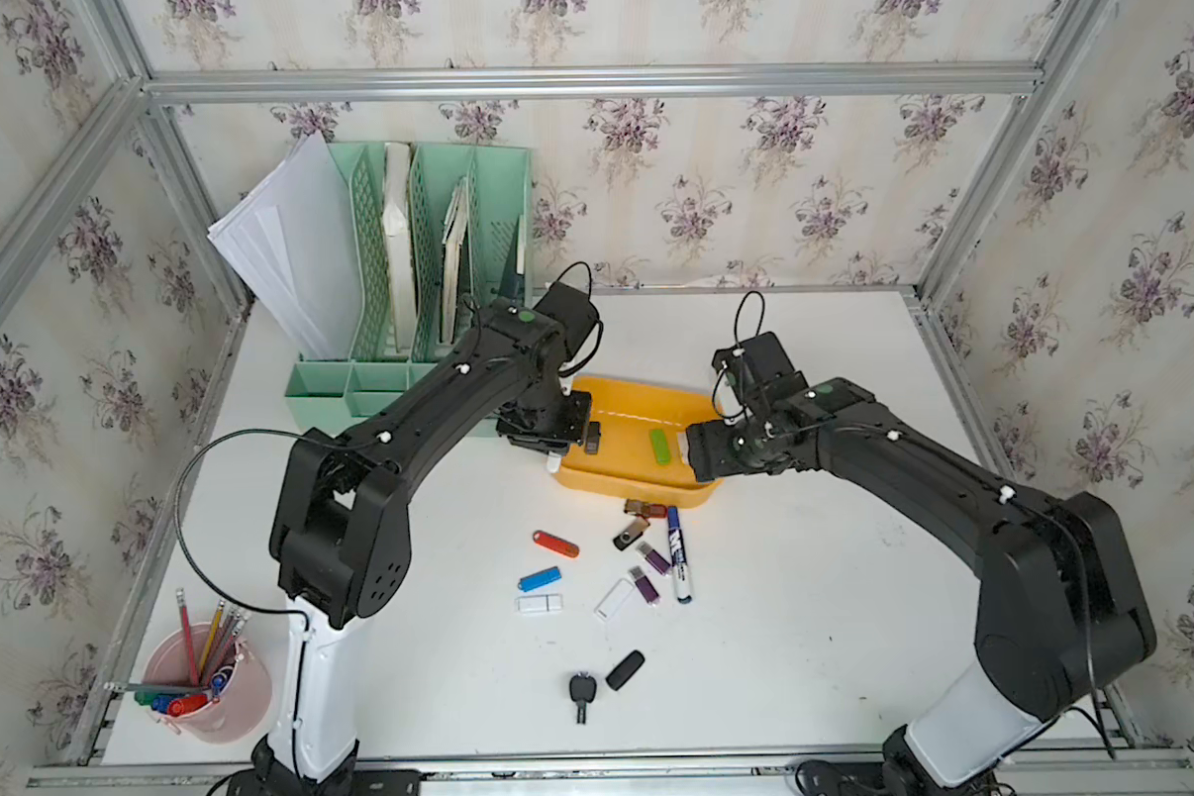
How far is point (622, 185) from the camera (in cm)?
113.0
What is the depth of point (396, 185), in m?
0.982
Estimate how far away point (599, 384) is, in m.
1.066
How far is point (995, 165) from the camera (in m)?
1.070
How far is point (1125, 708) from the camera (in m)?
0.861
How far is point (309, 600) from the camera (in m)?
0.564
